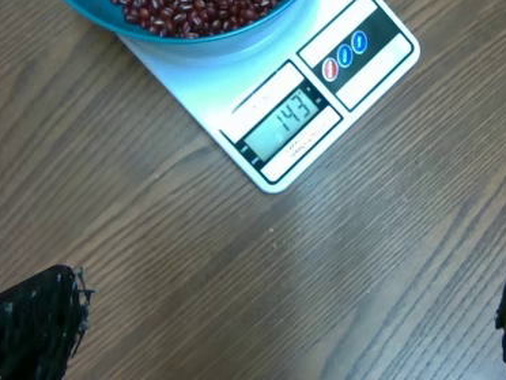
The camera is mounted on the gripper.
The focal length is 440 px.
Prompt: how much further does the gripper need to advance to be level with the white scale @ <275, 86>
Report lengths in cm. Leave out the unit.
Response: 21.2

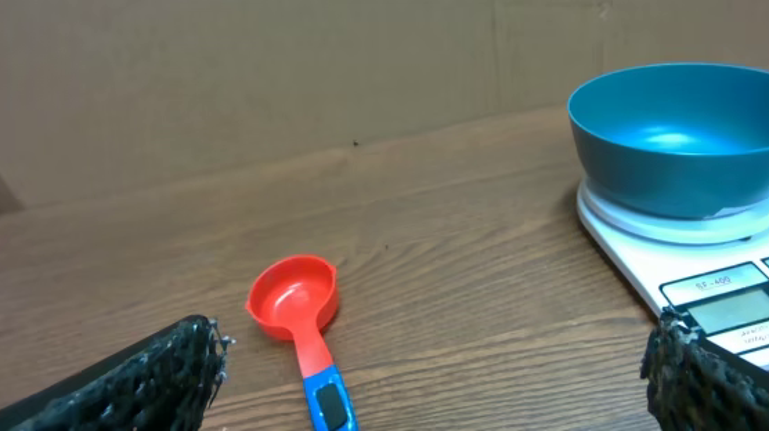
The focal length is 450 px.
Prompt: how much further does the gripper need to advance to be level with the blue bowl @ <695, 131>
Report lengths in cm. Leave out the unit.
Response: 30.4

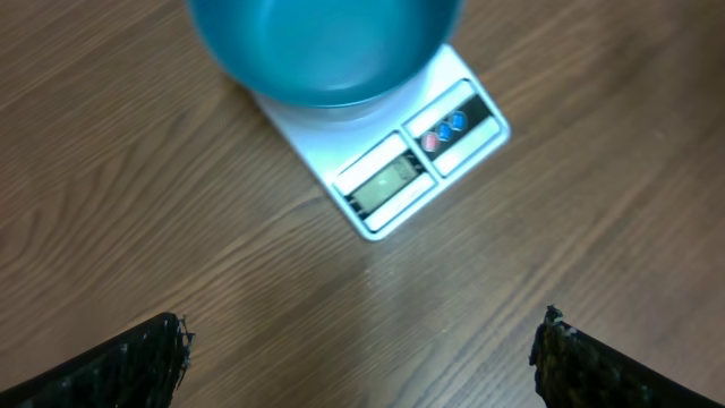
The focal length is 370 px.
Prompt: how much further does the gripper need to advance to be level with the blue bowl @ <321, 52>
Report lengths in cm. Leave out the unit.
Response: 23.2

